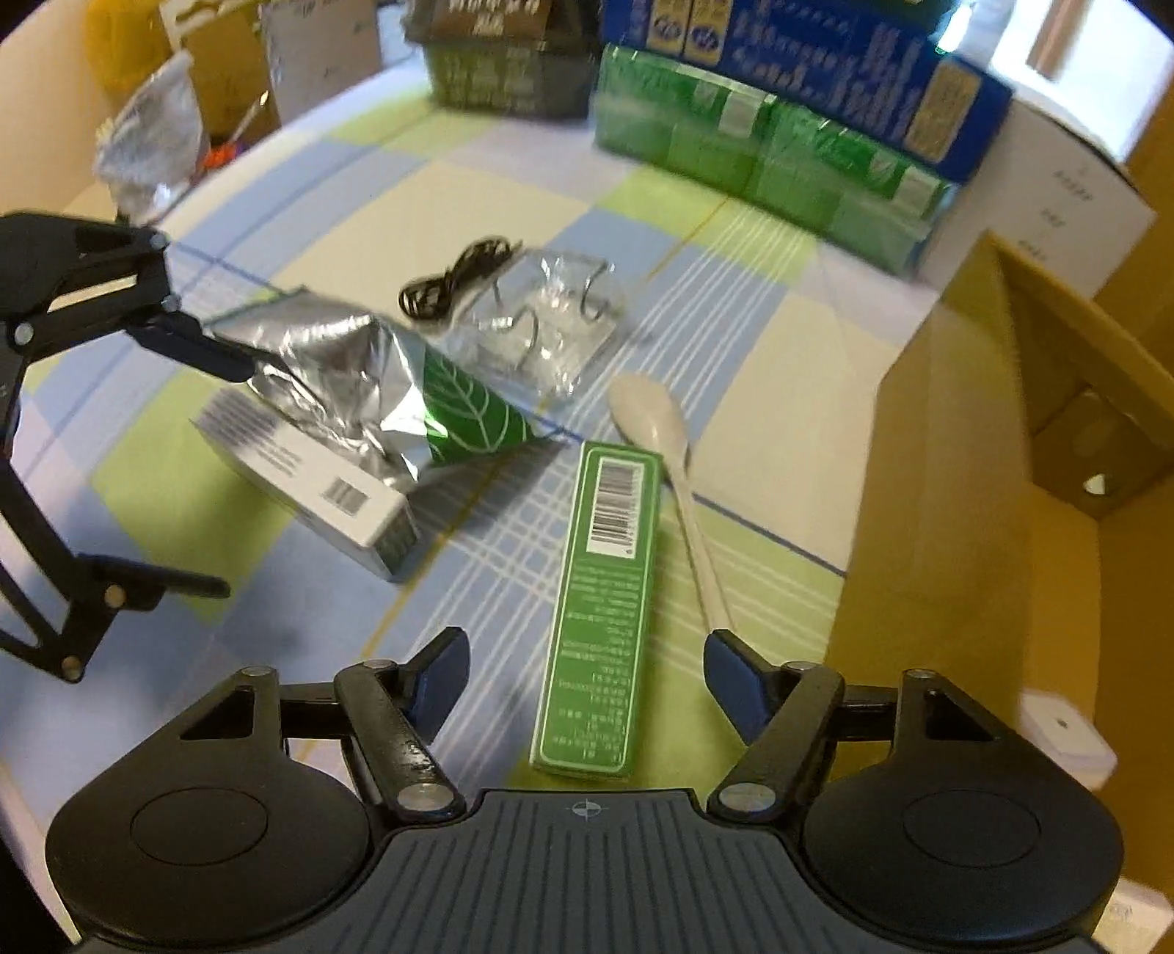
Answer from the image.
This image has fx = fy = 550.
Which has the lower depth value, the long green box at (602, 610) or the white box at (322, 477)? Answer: The long green box.
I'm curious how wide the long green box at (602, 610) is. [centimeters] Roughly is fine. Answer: About 3 centimeters.
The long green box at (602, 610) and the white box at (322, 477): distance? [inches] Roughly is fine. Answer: About 5 inches.
